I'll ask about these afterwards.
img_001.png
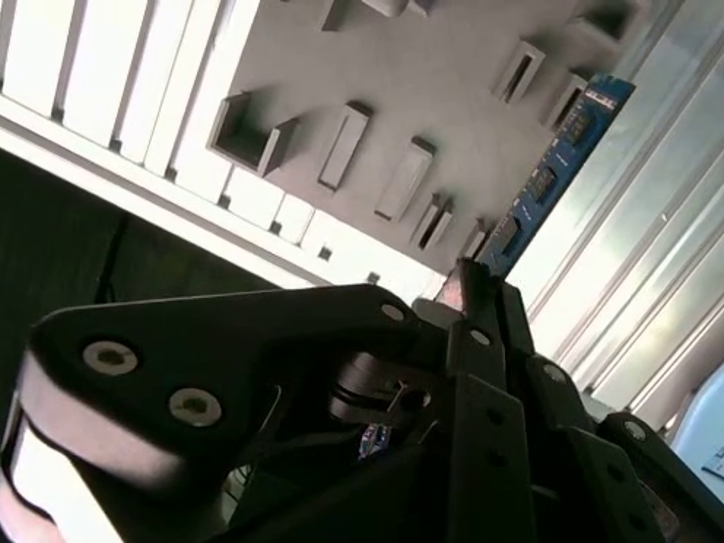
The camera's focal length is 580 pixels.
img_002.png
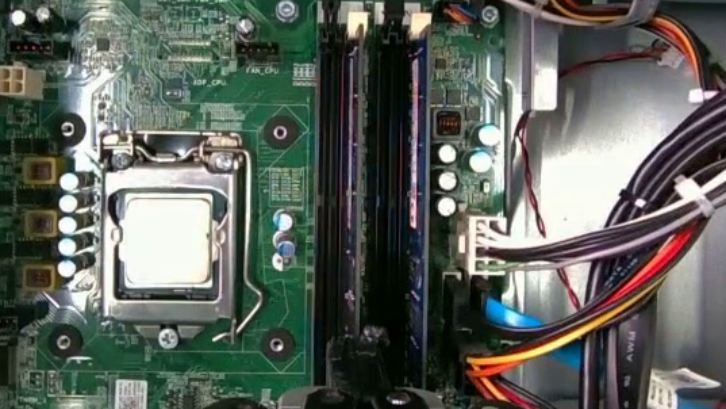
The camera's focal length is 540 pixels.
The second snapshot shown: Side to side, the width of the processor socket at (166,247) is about 4.9 centimeters.
